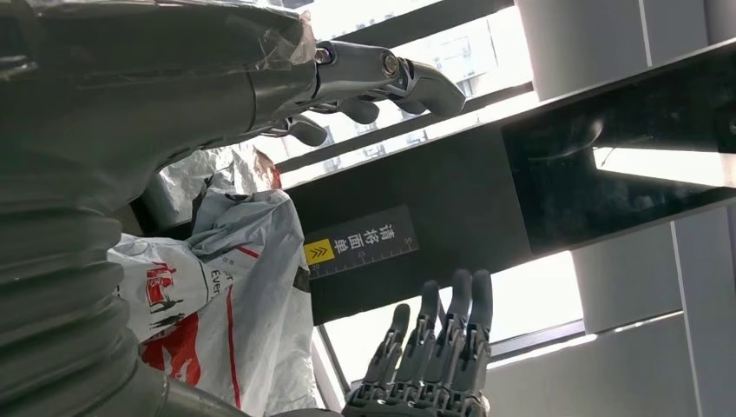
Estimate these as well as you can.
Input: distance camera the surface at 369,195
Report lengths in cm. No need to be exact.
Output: 33
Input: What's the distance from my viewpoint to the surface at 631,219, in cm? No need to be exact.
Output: 31
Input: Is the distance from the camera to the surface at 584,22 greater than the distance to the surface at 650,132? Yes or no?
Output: Yes
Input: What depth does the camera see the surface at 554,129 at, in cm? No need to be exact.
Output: 30
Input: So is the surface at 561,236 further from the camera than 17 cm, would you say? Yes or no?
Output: Yes
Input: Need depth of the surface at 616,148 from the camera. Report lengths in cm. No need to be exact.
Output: 30
